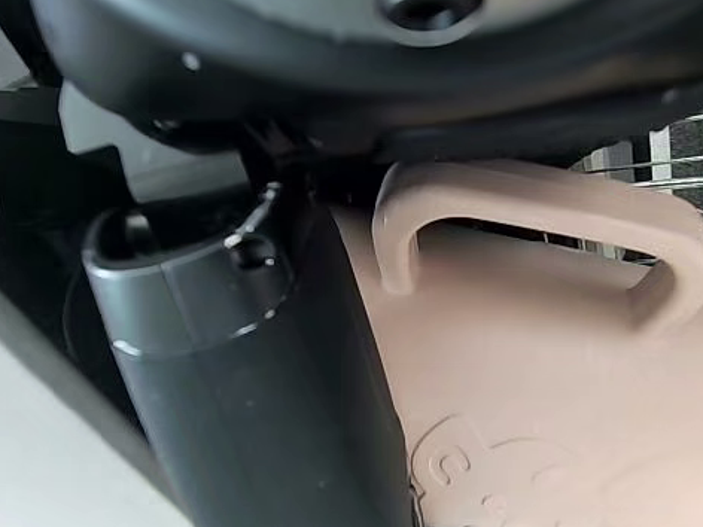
Input: depth check: the point at 462,361 vs the point at 203,432, which is farther
Tell me briefly.
Output: The point at 462,361 sits farther back.
Input: how far away is the point at 438,450 from the camera in this shot
Round it. Tell me briefly.
Output: Around 4 in.
Input: Which one is more distant from the lens: the point at 255,496 or the point at 618,302? Tell me briefly.
Output: Farther: the point at 618,302
